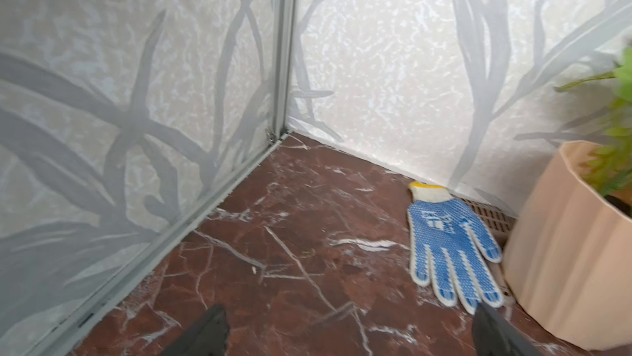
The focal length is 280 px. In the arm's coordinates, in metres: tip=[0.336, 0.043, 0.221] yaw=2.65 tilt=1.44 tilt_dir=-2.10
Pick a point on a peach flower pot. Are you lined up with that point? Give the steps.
Peach flower pot: pixel (596, 265)
Spot straight below the gripper: below the image
Offset right in the image ≈ 0.277 m
Offset up in the image ≈ 0.122 m
Image right, in the arm's axes = (cos(yaw), sin(yaw)) = (cos(2.65), sin(2.65)) = (-0.882, 0.472)
Image up, in the arm's axes = (-sin(yaw), cos(yaw)) = (-0.472, -0.882)
Move = offset right × image right + offset up × image up = 0.277 × (-0.882, 0.472) + 0.122 × (-0.472, -0.882) = (-0.302, 0.023) m
Goal = tip + move = (0.336, 0.043) + (-0.302, 0.023) = (0.034, 0.066) m
Length of the move = √((-0.302)² + 0.023²) = 0.303 m
Lined up (within 0.02 m)? 0.303 ≥ 0.02, so no
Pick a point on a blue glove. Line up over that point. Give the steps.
Blue glove: pixel (451, 251)
Spot straight below the gripper: below the image
Offset right in the image ≈ 0.206 m
Offset up in the image ≈ 0.219 m
Image right, in the arm's axes = (cos(yaw), sin(yaw)) = (cos(2.65), sin(2.65)) = (-0.882, 0.472)
Image up, in the arm's axes = (-sin(yaw), cos(yaw)) = (-0.472, -0.882)
Move = offset right × image right + offset up × image up = 0.206 × (-0.882, 0.472) + 0.219 × (-0.472, -0.882) = (-0.285, -0.096) m
Goal = tip + move = (0.336, 0.043) + (-0.285, -0.096) = (0.051, -0.053) m
Length of the move = √((-0.285)² + (-0.096)²) = 0.301 m
Lined up to begin with (within 0.02 m)? 0.301 ≥ 0.02, so no
